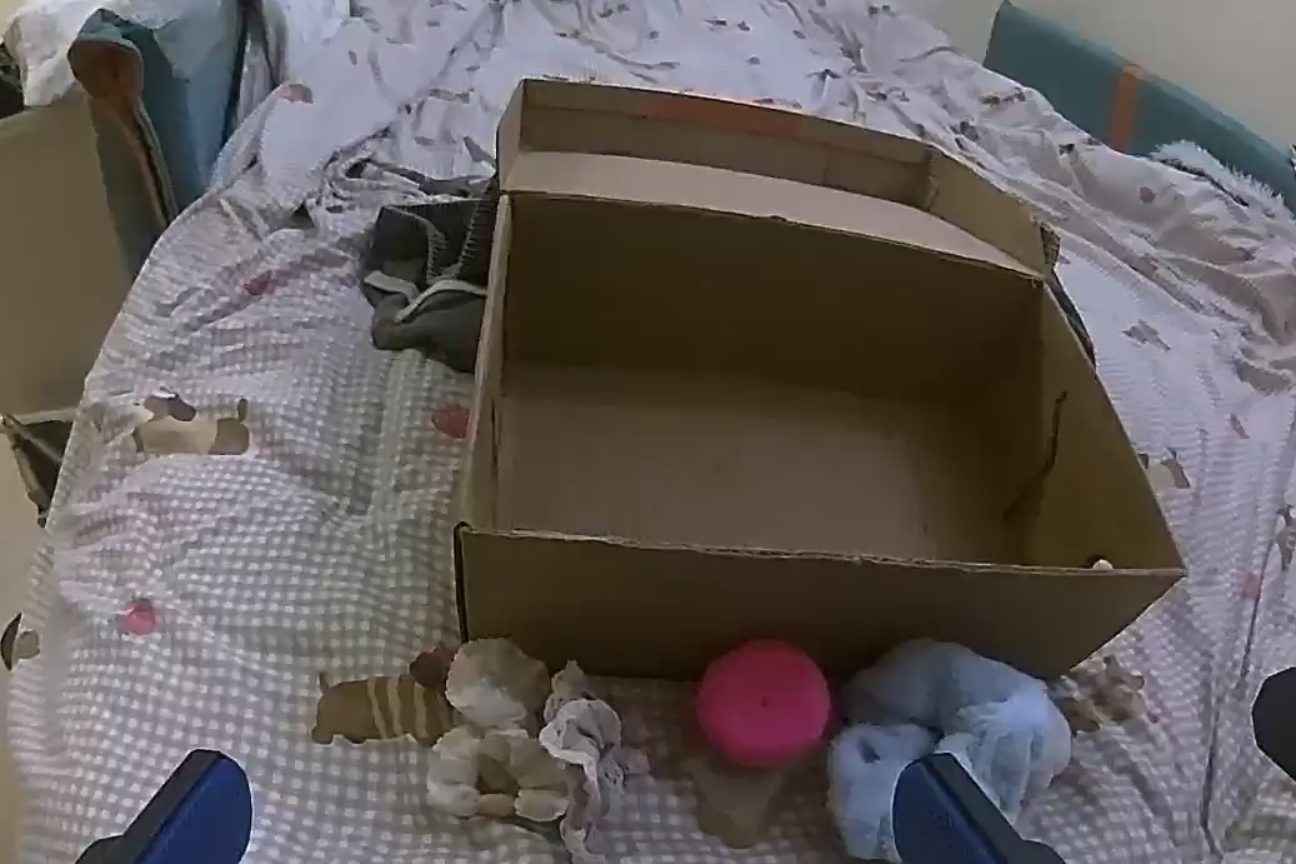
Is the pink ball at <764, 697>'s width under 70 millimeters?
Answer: yes
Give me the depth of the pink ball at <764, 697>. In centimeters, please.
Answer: 25.9 centimeters
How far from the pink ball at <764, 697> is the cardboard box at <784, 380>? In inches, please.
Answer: 8.3 inches
